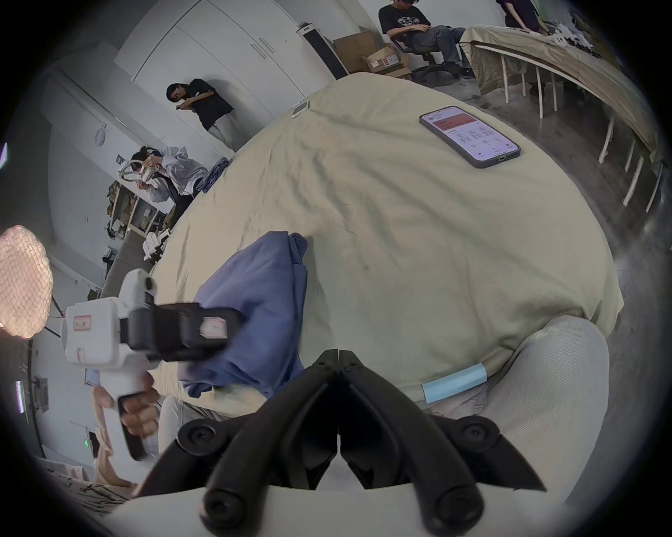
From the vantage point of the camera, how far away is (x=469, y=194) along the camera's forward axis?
0.534 ft

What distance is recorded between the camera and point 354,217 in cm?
22.5

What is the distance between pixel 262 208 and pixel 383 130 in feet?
0.860

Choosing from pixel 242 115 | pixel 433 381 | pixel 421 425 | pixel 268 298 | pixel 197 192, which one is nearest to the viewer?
pixel 421 425

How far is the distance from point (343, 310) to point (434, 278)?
0.284ft

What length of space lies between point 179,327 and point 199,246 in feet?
1.580

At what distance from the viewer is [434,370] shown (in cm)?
12.5

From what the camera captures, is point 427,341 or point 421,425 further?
point 427,341

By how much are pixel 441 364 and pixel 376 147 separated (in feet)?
0.962

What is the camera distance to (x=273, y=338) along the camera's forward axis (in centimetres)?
17.1

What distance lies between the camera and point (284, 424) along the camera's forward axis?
2.00 inches

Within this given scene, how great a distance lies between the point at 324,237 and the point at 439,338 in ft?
0.541

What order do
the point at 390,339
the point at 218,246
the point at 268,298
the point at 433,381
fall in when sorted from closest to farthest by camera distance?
the point at 433,381 < the point at 390,339 < the point at 268,298 < the point at 218,246

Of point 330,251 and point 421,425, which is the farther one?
point 330,251

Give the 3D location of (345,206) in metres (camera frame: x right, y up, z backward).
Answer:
(0.012, 0.078, -0.241)

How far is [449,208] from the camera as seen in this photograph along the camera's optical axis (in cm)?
16.8

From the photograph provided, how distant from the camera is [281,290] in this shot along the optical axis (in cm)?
19.1

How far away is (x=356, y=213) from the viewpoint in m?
0.227

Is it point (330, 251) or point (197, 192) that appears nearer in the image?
point (330, 251)

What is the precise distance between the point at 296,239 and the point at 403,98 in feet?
1.266

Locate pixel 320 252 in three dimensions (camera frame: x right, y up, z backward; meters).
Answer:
(-0.017, 0.019, -0.229)

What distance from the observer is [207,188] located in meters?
0.845

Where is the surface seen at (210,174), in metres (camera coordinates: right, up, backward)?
(-0.638, 0.479, -0.809)
